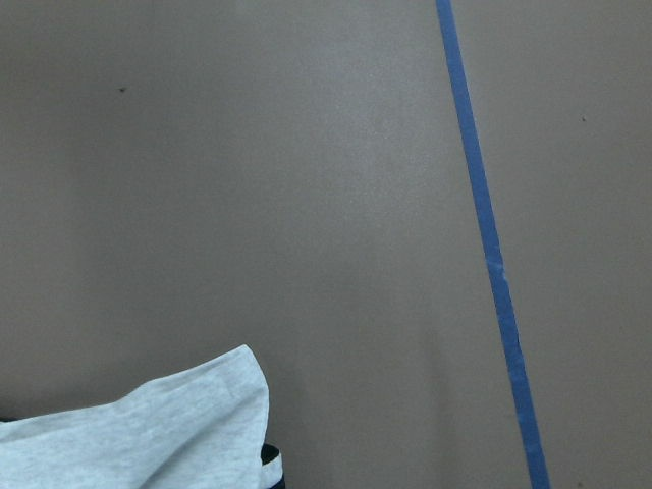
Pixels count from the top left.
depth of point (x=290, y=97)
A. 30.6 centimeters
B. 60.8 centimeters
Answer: A
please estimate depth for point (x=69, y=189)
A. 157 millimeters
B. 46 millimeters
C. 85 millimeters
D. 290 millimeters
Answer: D
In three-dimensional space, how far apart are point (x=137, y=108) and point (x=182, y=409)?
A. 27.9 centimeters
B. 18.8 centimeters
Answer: B
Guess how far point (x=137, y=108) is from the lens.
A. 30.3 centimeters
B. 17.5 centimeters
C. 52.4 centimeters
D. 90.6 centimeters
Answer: A
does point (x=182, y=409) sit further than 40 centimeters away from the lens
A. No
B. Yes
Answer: A
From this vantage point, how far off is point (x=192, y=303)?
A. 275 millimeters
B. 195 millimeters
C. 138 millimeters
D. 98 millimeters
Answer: A
